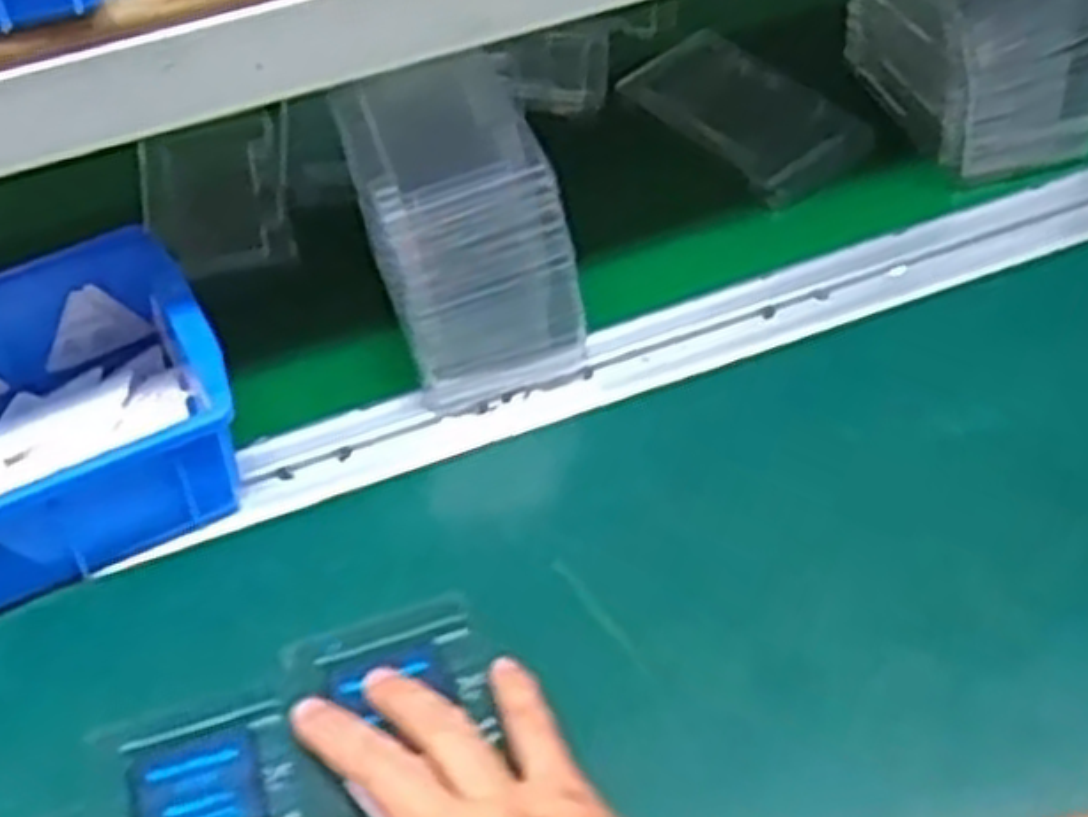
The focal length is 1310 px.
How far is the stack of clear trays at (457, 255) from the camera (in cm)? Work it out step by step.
Edges: (420, 64), (514, 393)
True size ≈ 15.3 cm
Size in the image = √((514 - 420)² + (393 - 64)²) = 342 px
Distance = focal length × true size / size in the image = 1310 × 15.3 / 342 = 58.6 cm
